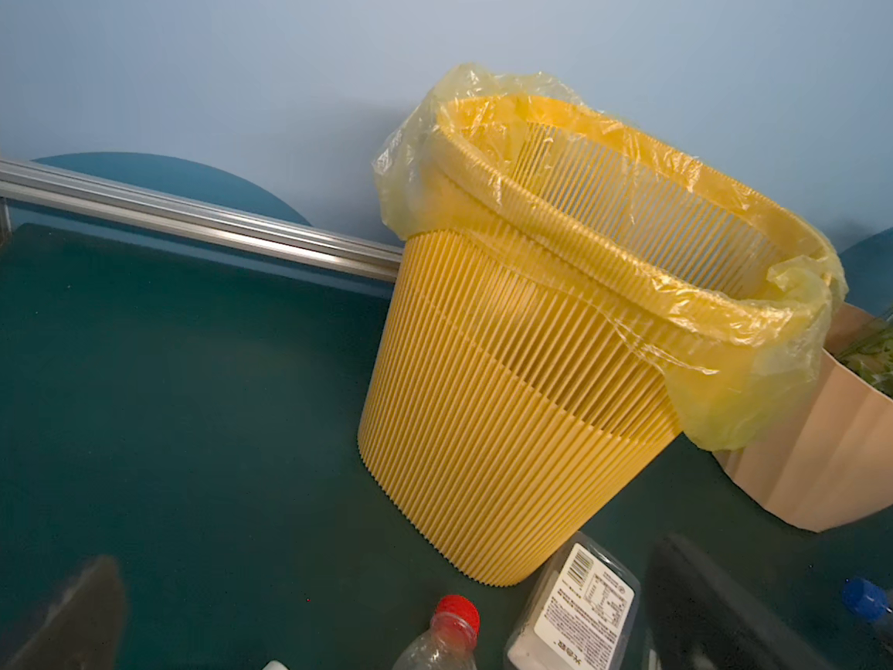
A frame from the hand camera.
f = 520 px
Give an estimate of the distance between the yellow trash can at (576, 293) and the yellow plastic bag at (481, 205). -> 6.8 centimeters
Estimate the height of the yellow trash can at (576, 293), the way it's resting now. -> 30.2 centimeters
